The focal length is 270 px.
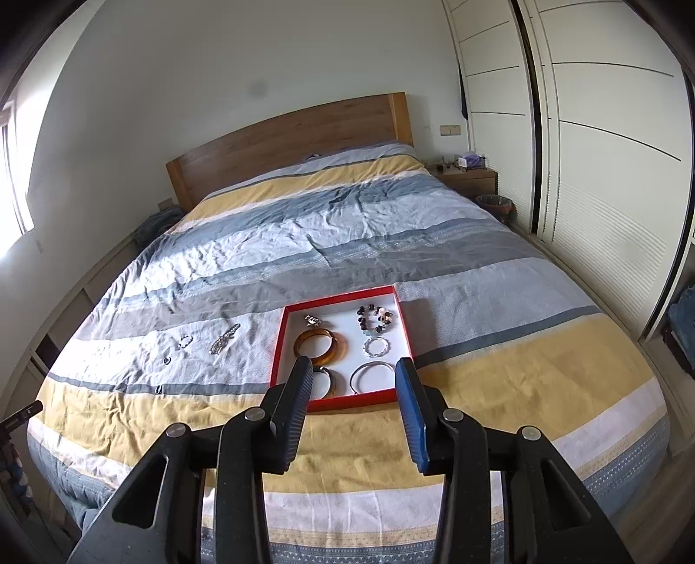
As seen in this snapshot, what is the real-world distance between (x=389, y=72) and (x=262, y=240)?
5.138 feet

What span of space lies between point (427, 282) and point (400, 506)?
0.403 m

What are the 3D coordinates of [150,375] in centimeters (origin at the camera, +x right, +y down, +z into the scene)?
(-45.0, 17.8, 44.9)

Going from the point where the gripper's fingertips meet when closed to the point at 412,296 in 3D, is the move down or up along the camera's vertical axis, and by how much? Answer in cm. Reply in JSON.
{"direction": "up", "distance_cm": 3.5}

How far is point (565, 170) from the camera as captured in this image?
86.9 centimetres

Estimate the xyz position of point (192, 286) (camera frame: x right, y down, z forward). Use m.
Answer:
(-0.504, -0.027, 0.731)

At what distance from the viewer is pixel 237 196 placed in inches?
55.91

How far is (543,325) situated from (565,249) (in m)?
1.067

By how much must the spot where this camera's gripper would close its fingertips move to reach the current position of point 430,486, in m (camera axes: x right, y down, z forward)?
(0.084, 0.175, 0.103)

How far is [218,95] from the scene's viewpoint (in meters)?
1.348

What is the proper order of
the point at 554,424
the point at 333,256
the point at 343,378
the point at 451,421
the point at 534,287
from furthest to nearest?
the point at 333,256 > the point at 534,287 > the point at 343,378 > the point at 554,424 > the point at 451,421

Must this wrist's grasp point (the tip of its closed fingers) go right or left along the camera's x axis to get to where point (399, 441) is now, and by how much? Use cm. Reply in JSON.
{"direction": "right", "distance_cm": 5.4}

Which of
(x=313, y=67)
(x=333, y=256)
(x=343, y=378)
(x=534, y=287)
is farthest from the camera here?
(x=313, y=67)

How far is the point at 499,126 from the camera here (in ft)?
4.109

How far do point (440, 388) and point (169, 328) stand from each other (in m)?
0.645

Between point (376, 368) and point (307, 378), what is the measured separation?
298 mm

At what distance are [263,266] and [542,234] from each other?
1.450m

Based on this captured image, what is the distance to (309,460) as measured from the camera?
0.292m

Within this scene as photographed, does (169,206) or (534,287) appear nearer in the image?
(534,287)

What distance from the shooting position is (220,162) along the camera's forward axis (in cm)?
162.1

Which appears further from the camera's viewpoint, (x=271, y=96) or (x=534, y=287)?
(x=271, y=96)

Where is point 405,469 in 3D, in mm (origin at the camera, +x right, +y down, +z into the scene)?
(60, 202, 261)

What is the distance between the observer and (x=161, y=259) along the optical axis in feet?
3.498

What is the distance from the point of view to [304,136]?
1.589 metres

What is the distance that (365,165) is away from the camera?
1404 mm

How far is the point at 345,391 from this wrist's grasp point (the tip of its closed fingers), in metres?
0.262

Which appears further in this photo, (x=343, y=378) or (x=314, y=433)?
(x=343, y=378)
